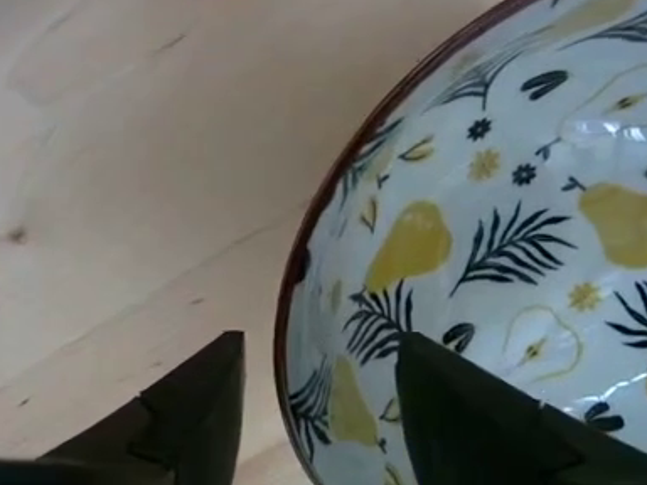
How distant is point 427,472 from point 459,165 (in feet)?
0.201

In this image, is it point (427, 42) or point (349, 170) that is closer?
point (349, 170)

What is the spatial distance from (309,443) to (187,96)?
0.076 meters

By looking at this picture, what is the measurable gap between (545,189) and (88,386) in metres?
0.123

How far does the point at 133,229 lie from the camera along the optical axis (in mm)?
125

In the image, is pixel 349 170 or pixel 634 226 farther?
pixel 634 226

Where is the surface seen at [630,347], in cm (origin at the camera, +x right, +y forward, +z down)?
(7.0, 13.3, 2.5)

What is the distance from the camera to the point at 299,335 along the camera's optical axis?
0.101 m

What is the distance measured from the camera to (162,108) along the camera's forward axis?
116 millimetres

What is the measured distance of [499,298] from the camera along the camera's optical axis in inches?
5.11

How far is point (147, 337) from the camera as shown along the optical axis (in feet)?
0.449

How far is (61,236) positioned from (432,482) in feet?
0.314

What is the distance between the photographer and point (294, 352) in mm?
100

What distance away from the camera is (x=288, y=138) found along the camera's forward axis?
124 millimetres

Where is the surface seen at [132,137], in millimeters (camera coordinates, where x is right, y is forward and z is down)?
(-42, 117, -23)

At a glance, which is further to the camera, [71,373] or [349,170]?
[71,373]

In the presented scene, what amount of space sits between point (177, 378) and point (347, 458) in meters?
0.042

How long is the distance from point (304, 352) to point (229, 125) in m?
0.053

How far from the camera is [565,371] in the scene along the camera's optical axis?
13.3cm

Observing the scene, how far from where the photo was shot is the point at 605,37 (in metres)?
0.105

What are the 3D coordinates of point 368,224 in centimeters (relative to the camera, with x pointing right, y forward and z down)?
(0.8, 11.0, -0.3)
